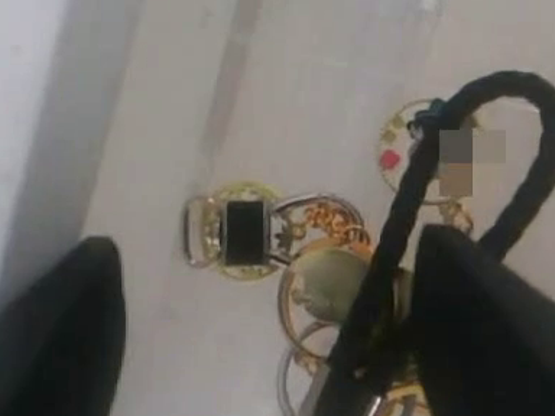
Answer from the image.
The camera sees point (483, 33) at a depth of 316 mm.
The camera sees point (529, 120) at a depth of 308 mm.
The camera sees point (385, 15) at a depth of 310 mm.
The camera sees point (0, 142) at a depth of 111 mm.
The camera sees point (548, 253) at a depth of 305 mm.
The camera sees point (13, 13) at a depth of 112 mm.
